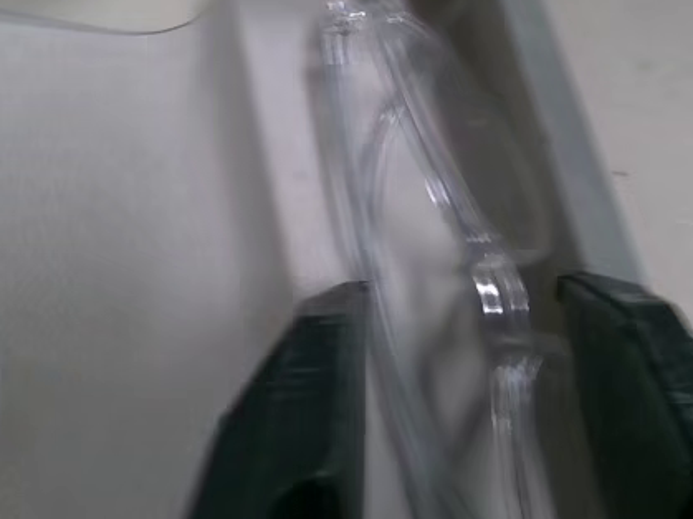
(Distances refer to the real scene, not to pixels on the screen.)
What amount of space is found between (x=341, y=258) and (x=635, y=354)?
0.07m

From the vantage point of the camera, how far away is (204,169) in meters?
0.13

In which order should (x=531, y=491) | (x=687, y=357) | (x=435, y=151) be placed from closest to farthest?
(x=687, y=357) < (x=531, y=491) < (x=435, y=151)

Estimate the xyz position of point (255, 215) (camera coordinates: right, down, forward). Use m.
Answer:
(-0.017, -0.009, 0.129)

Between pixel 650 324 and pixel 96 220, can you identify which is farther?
pixel 96 220

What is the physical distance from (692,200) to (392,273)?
2.73 inches

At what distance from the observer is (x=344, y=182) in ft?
0.44

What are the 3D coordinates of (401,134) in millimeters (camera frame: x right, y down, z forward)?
(12, -27, 137)

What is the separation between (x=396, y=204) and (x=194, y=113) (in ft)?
0.15

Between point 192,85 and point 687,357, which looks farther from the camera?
point 192,85

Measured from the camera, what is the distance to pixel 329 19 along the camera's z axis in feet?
0.48

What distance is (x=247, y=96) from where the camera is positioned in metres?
0.14

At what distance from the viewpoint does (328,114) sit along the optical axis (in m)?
0.14

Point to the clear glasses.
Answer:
[432, 200]

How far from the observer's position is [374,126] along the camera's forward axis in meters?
0.14

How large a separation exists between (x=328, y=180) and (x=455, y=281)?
3.3cm

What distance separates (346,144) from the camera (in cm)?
13.6

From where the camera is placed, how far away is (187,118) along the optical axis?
139 millimetres
